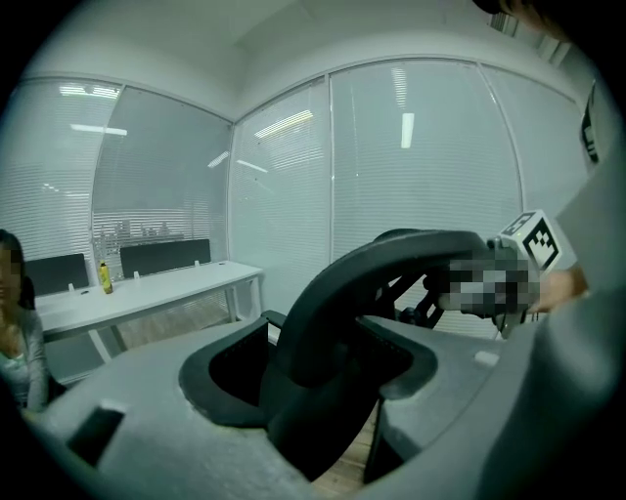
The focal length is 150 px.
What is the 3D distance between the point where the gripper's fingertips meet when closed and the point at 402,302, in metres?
0.884

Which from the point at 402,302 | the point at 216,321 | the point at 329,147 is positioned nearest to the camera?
the point at 402,302

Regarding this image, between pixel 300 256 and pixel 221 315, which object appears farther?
pixel 221 315

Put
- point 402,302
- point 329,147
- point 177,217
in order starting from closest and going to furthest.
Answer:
point 402,302 < point 329,147 < point 177,217

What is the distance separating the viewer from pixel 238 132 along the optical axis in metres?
1.283

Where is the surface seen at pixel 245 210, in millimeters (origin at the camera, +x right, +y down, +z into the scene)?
(-644, -341, 1285)

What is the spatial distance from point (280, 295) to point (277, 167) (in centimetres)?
104.8

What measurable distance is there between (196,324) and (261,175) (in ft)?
5.400

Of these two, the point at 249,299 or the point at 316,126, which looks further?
the point at 249,299

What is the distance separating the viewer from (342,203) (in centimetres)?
87.9

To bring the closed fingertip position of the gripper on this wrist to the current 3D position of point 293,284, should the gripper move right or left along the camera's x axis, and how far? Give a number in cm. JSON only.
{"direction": "left", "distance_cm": 16.2}

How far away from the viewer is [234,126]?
130.7 centimetres

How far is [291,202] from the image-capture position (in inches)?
41.07

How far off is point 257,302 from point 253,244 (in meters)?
0.513

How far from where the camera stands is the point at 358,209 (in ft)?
2.760

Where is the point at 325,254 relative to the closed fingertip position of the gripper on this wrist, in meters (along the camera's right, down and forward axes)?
(0.066, -0.003, 0.855)

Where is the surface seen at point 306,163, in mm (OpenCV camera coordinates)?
(-51, -589, 958)

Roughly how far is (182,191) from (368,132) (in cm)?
154.5

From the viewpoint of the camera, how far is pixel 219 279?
2.984 feet

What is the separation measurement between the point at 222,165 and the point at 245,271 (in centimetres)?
117.6

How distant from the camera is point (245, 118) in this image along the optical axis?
122.0 centimetres

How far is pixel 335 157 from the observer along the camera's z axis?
864 millimetres

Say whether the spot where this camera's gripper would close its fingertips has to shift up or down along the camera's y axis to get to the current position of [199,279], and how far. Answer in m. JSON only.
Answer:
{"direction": "down", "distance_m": 0.180}

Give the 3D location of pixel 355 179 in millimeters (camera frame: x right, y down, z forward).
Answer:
(251, -410, 827)

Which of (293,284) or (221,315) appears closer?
(293,284)

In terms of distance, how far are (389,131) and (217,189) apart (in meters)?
1.583

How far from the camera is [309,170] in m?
0.954
